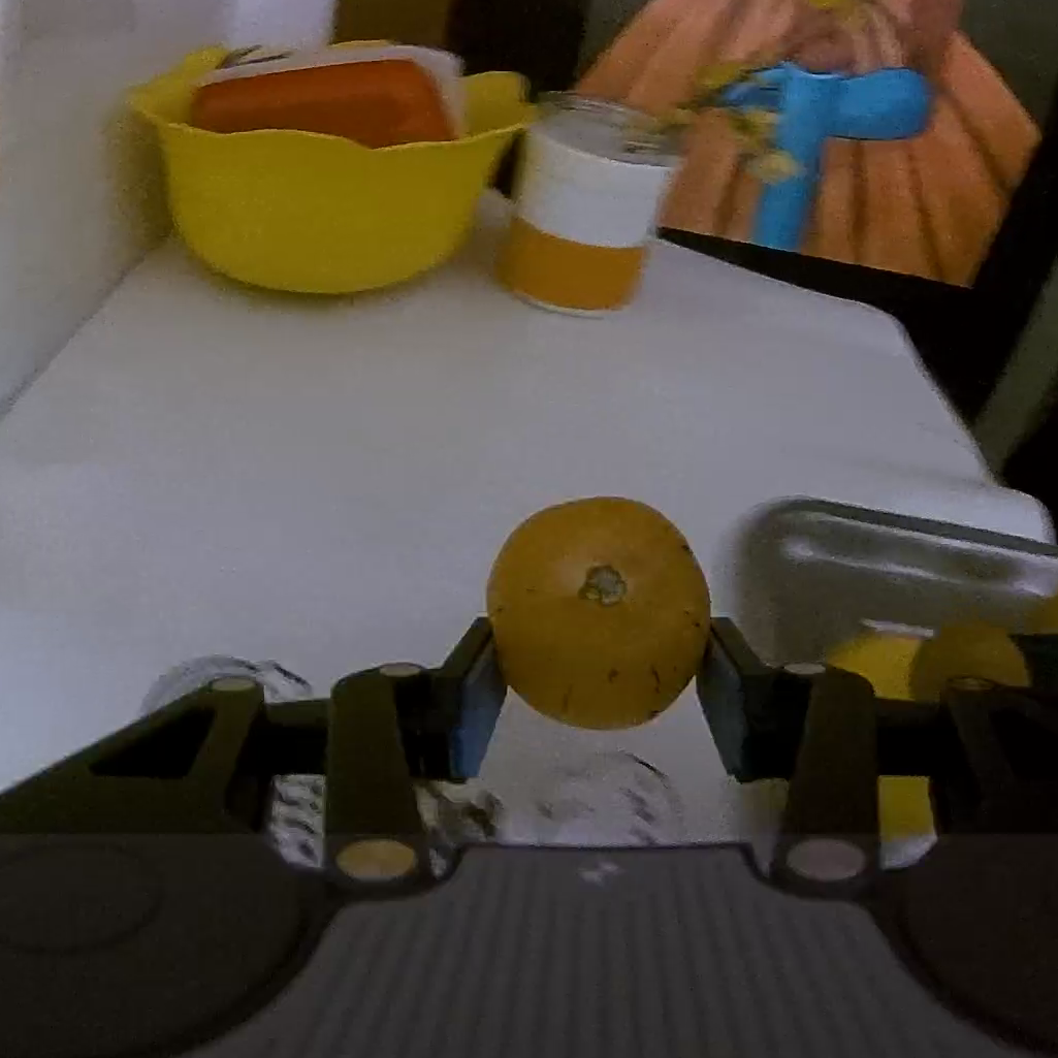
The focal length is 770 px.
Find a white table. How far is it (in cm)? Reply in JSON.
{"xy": [408, 447], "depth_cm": 29.7}
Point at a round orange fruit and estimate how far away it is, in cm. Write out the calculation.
Position in the image: (598, 612)
Opposite edges: (576, 501), (623, 729)
Size in pixels = sqrt((623 - 576)^2 + (729 - 501)^2) = 233 px
Actual size: about 4.7 cm
Distance from the camera = focal length * actual size / size in pixels = 770 * 4.7 / 233 = 15.5 cm
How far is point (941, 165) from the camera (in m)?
0.817
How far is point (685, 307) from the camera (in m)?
0.455
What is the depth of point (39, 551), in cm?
20.5
